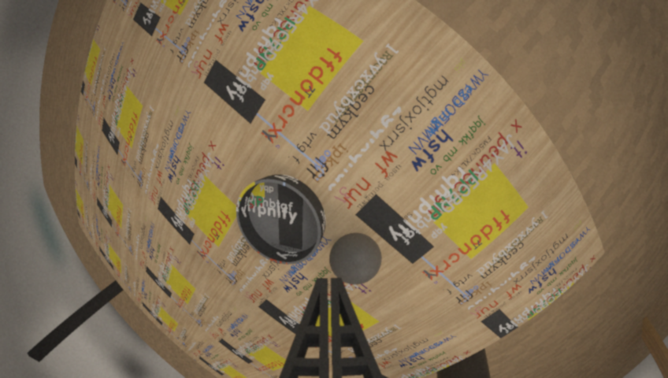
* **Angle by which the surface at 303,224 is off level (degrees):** 0 deg
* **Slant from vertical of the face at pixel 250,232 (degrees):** 4 deg
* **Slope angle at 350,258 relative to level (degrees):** 35 deg
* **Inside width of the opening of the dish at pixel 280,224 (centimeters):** 7.7 cm
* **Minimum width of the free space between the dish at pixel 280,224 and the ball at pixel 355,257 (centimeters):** 1.1 cm
